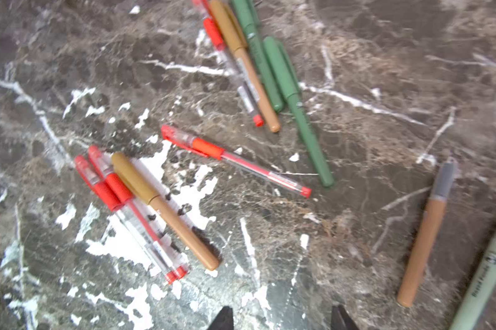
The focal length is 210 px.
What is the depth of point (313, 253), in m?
0.179
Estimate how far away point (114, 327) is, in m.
0.191
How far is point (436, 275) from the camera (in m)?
0.167
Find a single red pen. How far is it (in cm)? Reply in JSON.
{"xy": [235, 160], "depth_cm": 18.8}
